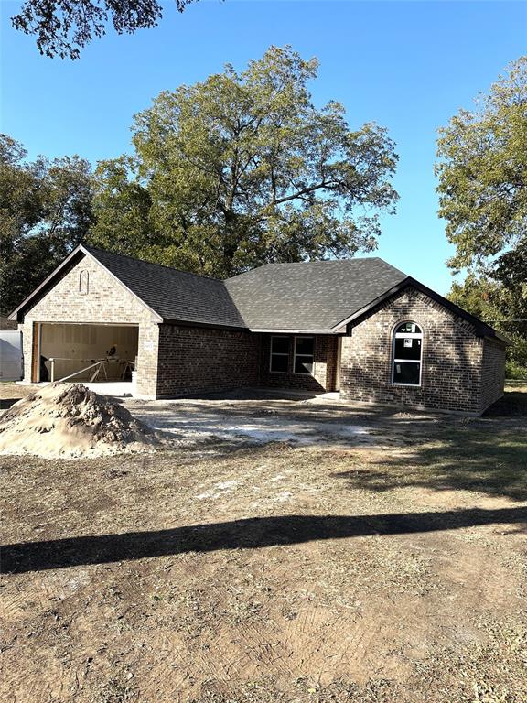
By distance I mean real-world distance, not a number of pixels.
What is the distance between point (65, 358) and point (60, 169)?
77.3ft

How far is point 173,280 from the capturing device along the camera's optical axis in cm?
2186

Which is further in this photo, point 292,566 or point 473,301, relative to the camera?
point 473,301

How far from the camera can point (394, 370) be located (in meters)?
17.3

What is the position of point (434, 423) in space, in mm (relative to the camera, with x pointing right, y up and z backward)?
(4694, -1976, -13969)

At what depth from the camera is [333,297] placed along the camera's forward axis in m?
21.7

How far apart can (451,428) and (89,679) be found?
11656mm

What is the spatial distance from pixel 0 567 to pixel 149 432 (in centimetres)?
553

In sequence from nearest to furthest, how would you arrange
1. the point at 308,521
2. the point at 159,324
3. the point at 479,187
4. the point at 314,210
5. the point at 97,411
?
the point at 308,521 < the point at 97,411 < the point at 159,324 < the point at 479,187 < the point at 314,210

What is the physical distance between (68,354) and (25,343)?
2.42 m

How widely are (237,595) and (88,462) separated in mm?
4989

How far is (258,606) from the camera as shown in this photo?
3.86 m

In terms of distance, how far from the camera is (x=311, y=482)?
7297 mm

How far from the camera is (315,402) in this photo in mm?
18078

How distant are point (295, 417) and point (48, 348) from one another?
1362 cm

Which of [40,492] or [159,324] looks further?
[159,324]

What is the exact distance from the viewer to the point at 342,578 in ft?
14.2

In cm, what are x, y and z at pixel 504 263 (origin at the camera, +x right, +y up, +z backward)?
(1326, 485, -2792)

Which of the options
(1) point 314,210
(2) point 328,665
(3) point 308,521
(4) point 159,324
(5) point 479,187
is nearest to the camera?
(2) point 328,665

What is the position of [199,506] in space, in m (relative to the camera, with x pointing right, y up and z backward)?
(-0.76, -1.86, -6.11)

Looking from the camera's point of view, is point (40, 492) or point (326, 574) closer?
point (326, 574)

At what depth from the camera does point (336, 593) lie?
13.4 ft

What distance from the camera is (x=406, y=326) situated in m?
17.1
